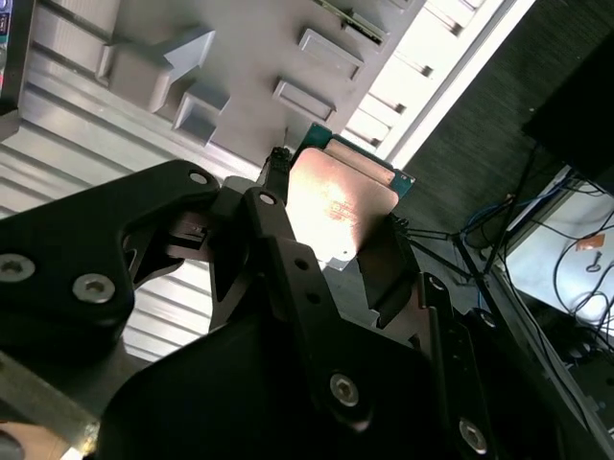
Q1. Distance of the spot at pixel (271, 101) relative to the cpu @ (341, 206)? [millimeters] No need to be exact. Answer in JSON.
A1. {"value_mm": 239}

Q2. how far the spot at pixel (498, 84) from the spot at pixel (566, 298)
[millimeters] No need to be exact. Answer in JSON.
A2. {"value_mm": 876}

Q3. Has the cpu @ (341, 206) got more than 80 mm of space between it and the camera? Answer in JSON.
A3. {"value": true}

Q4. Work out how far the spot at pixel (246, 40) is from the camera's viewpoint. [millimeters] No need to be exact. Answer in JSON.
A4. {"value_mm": 325}

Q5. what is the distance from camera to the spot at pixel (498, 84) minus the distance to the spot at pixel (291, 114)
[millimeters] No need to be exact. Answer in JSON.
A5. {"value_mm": 775}

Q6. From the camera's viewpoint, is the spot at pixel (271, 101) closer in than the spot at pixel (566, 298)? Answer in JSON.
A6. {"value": true}

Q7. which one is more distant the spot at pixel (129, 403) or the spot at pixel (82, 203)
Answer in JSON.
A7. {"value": "spot at pixel (82, 203)"}

